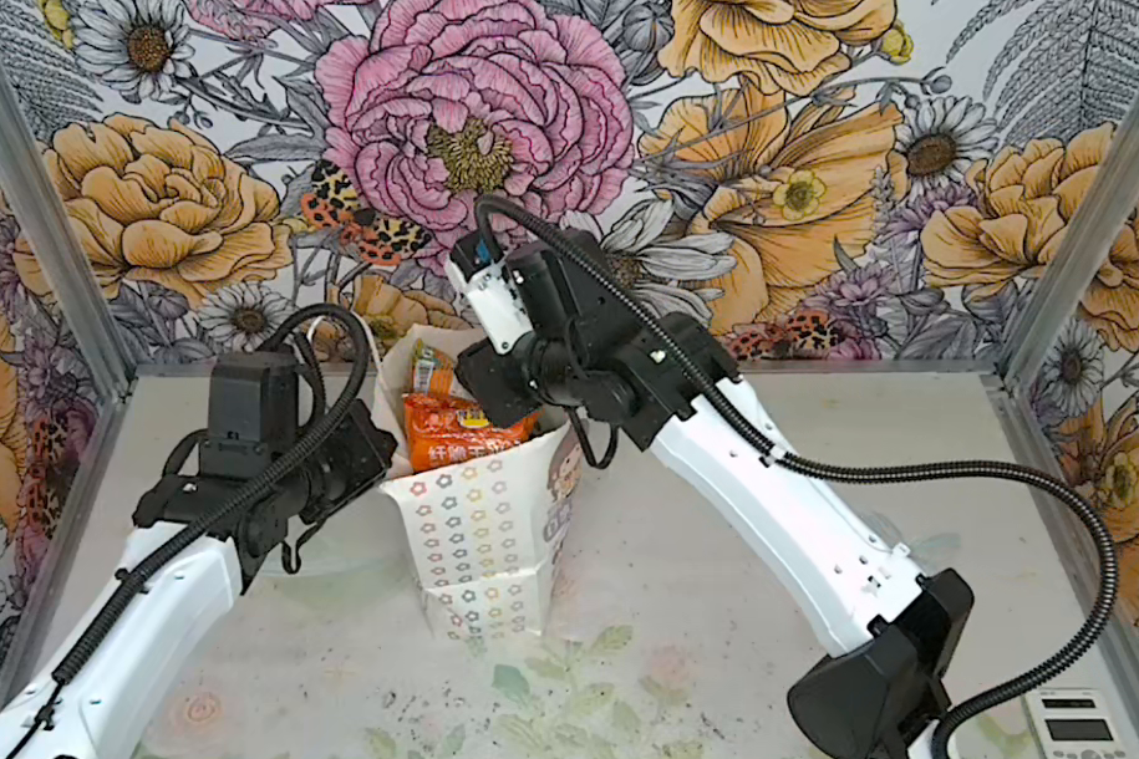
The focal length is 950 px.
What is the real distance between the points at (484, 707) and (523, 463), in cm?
27.7
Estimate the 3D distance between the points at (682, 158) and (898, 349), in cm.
43.5
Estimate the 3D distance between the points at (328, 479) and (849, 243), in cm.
72.8
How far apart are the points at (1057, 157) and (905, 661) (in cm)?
77.3
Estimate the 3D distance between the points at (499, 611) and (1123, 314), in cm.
77.7
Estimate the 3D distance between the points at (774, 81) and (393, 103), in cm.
39.8
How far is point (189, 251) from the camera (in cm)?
113.9
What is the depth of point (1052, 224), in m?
1.115
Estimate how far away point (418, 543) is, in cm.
85.0
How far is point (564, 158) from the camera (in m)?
1.045
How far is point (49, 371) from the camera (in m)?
1.121
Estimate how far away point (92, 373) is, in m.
1.229
